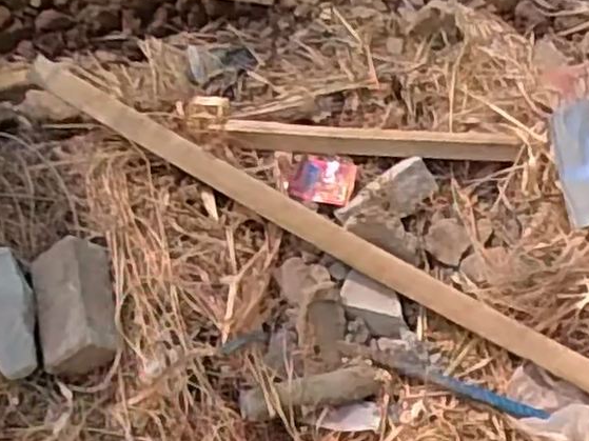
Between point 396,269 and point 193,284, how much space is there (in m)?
0.365

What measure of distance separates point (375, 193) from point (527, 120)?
0.389 m

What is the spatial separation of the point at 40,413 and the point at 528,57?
1.245 metres

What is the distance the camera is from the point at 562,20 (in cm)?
176.0

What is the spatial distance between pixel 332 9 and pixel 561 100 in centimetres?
61.3

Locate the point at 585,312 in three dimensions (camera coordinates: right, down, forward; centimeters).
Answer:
(51.2, 16.1, 128.8)

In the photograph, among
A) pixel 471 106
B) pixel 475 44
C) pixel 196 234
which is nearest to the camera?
pixel 196 234

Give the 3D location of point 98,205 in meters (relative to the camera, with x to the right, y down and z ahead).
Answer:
(-0.349, -0.026, 1.396)

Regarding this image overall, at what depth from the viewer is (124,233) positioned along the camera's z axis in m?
1.357

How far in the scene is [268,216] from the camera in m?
1.441

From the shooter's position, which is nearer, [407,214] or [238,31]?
[407,214]

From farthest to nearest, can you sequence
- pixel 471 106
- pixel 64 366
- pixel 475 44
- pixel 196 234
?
pixel 475 44
pixel 471 106
pixel 196 234
pixel 64 366

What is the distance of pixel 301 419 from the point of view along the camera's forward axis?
1261 millimetres

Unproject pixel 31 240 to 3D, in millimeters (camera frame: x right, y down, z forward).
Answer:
(-463, 36, 1386)

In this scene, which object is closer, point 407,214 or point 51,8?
point 407,214

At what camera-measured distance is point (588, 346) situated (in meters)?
1.299

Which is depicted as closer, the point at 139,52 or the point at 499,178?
the point at 499,178

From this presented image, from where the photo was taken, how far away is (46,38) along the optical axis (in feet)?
5.914

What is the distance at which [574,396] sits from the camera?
1.298m

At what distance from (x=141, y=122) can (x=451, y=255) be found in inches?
25.60

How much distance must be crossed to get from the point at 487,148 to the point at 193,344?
69.1 cm

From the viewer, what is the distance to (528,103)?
1587mm

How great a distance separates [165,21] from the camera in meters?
1.789
